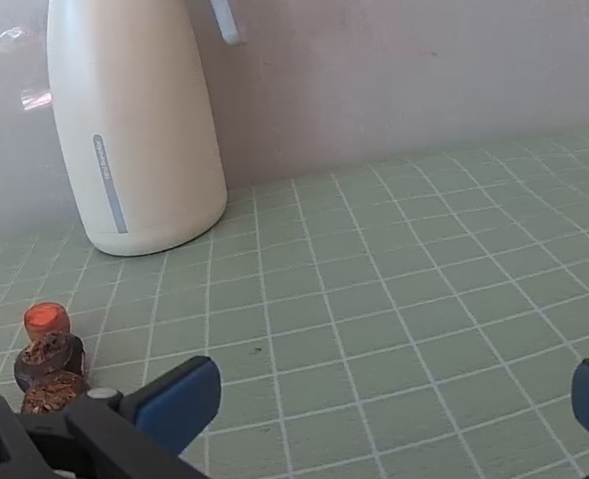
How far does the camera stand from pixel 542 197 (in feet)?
1.280

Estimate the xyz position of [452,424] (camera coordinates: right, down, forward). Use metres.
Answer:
(0.065, 0.080, 0.217)

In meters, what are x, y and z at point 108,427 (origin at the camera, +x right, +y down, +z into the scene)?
(-0.031, 0.029, 0.080)

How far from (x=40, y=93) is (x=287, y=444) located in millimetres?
420

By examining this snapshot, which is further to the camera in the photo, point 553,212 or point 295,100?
point 295,100

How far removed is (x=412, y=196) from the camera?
428 millimetres

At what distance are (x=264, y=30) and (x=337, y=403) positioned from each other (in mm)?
351

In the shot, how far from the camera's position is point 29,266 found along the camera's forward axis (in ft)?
1.437

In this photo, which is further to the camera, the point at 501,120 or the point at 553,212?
the point at 501,120

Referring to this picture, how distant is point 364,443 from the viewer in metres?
0.219

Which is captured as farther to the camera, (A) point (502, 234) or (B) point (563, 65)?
(B) point (563, 65)

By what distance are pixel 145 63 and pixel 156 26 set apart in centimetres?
2.8

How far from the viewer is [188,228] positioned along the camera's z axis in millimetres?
416

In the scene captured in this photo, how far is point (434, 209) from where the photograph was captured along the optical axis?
40.1 centimetres

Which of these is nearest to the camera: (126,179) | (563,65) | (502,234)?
(502,234)

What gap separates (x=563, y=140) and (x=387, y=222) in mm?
239

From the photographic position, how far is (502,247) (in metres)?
0.338

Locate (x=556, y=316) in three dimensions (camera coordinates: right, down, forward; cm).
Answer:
(13.8, 4.2, 26.4)

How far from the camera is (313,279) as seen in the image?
34.4cm

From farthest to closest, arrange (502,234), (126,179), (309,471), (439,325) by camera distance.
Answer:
(126,179), (502,234), (439,325), (309,471)

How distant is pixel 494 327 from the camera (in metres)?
0.269

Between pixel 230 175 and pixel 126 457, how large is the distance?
0.464 m

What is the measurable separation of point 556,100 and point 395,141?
182mm
